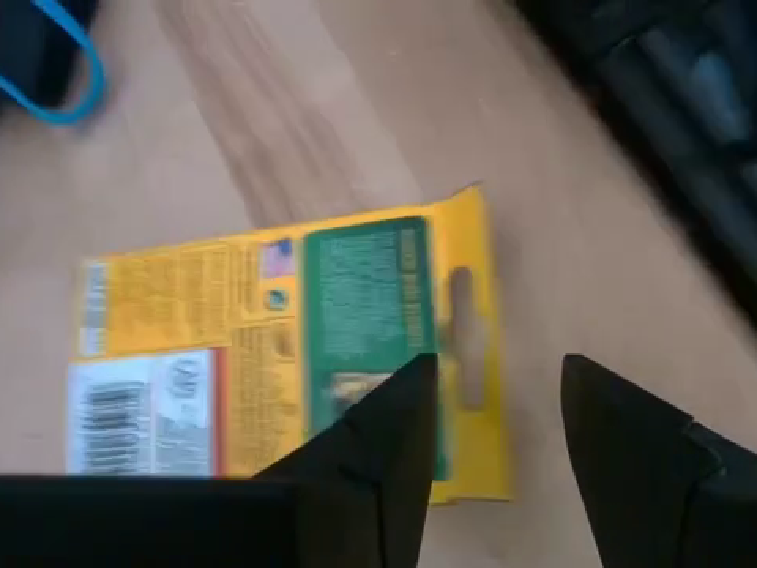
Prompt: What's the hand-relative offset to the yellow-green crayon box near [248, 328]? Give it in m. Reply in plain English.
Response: For the jaws to reach the yellow-green crayon box near [248, 328], they need to travel 0.061 m left, 0.002 m up and 0.020 m forward.

